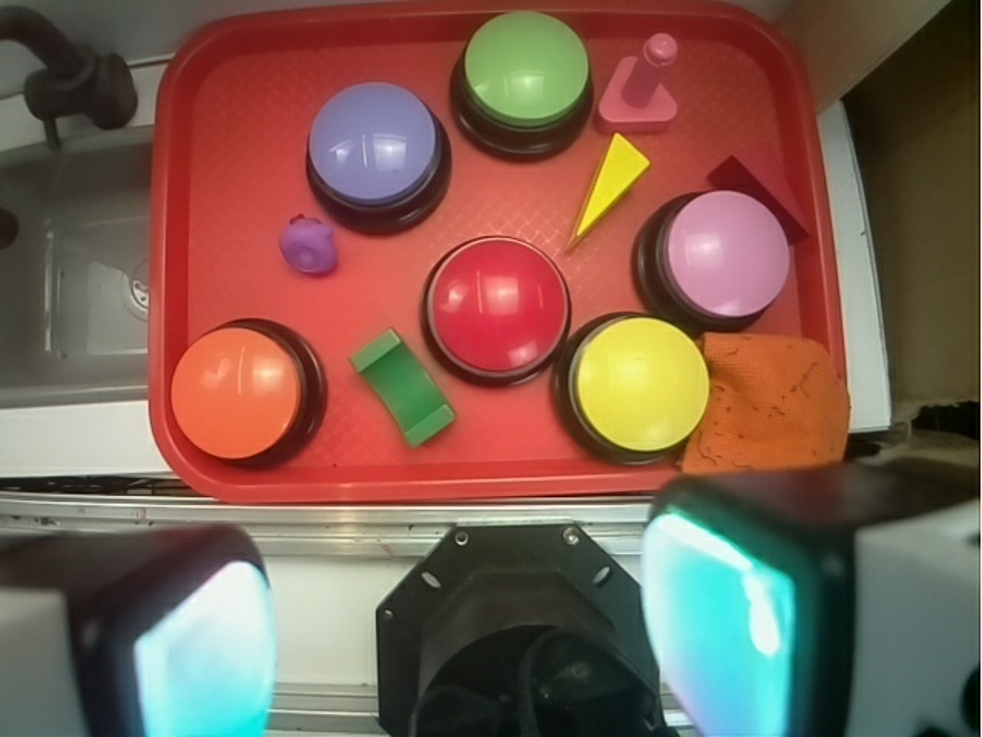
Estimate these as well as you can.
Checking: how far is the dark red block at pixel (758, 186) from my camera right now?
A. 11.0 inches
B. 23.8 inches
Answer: A. 11.0 inches
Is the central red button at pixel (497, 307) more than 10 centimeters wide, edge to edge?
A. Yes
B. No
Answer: B. No
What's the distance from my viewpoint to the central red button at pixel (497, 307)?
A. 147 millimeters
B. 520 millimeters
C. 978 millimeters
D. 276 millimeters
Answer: D. 276 millimeters
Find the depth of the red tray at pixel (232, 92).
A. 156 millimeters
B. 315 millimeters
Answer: B. 315 millimeters
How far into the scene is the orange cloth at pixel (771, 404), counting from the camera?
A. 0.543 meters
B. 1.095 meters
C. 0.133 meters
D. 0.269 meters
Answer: D. 0.269 meters
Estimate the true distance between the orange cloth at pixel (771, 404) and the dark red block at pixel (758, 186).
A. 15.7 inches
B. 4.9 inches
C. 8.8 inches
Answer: B. 4.9 inches
